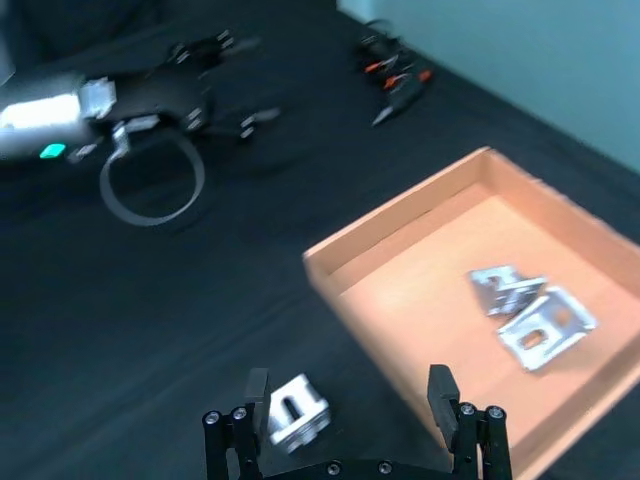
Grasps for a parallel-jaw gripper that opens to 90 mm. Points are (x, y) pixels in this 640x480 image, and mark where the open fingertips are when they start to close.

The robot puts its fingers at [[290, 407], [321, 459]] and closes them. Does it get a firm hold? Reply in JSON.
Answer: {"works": true}

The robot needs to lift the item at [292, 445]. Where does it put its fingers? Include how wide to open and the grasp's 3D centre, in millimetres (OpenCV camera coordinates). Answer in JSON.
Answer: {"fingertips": [[294, 414], [317, 452]], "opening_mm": 28, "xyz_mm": [-9, 125, 255]}

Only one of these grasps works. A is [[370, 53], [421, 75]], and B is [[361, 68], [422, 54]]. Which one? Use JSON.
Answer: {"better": "B", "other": "too_narrow"}

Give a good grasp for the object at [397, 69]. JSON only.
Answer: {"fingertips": [[362, 68], [427, 59]]}

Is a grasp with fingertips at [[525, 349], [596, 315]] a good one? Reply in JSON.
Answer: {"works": true}

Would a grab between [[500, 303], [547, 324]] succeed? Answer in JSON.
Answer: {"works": false, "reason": "too_narrow"}

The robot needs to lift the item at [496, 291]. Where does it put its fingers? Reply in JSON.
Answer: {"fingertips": [[465, 286], [588, 344]]}

